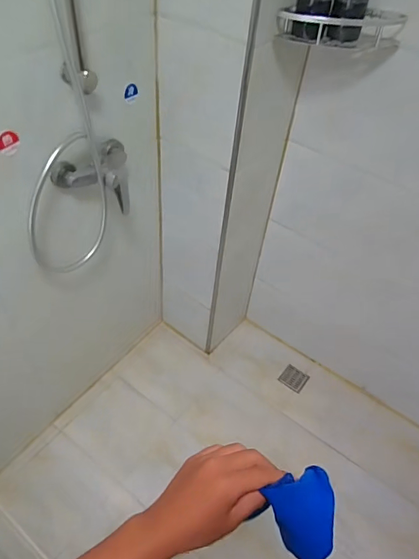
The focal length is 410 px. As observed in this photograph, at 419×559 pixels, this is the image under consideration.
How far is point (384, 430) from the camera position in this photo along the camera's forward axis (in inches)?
61.58

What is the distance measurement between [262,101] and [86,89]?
536 millimetres

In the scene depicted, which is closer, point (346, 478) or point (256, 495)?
point (256, 495)

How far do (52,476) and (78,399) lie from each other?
0.276m

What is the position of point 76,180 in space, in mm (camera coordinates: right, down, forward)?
(-316, -232, 976)

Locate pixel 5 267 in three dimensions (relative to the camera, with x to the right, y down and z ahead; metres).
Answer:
(-0.500, -0.028, 0.985)

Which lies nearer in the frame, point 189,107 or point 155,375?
point 189,107

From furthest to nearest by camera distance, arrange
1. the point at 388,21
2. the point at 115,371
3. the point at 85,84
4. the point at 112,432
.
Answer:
the point at 115,371 → the point at 112,432 → the point at 388,21 → the point at 85,84

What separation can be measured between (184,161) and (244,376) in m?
0.935

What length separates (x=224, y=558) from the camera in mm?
1192

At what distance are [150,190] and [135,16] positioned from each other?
455mm

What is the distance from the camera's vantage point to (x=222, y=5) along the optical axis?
0.904 m

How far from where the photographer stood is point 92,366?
150.3cm

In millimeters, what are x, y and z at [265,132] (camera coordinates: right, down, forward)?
(168, -438, 1272)

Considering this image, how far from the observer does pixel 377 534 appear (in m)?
1.401

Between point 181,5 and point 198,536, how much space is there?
104.4 cm

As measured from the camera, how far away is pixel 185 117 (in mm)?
1134

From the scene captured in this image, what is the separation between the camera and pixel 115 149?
3.470 ft

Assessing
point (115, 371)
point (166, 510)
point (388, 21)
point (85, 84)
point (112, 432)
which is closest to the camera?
point (166, 510)

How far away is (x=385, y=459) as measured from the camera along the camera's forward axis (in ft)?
4.974

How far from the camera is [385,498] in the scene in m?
1.455

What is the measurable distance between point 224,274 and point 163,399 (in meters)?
0.566

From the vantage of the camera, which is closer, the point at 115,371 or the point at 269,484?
the point at 269,484
